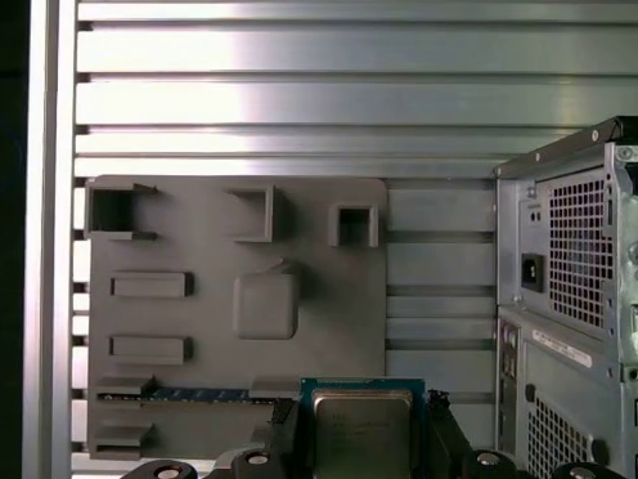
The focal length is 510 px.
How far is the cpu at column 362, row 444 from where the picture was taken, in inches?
5.9
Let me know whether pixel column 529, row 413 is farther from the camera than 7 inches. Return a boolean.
True
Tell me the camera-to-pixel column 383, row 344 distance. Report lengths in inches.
14.7
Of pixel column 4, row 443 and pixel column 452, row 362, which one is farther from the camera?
pixel column 4, row 443
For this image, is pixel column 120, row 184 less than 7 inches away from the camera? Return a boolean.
False
